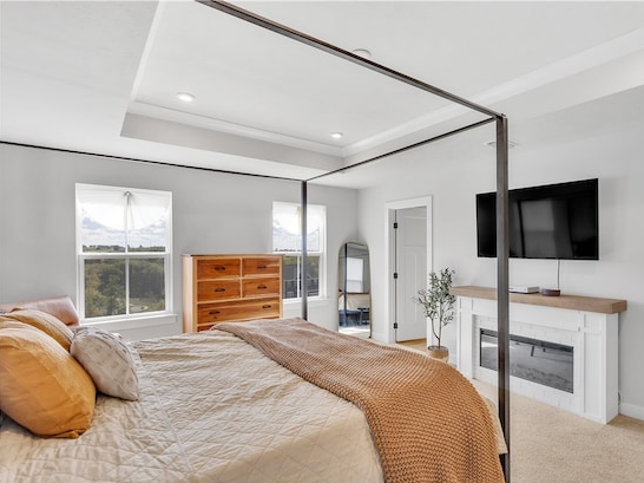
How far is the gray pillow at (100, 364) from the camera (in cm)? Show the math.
Edge pixels: (81, 327), (136, 401)
True size: about 35.8 cm
Size in pixels = sqrt((136 - 81)^2 + (401 - 327)^2) = 92 px
Focal length: about 370 px
Distance = focal length * true size / size in pixels = 370 * 35.8 / 92 = 144.0 cm
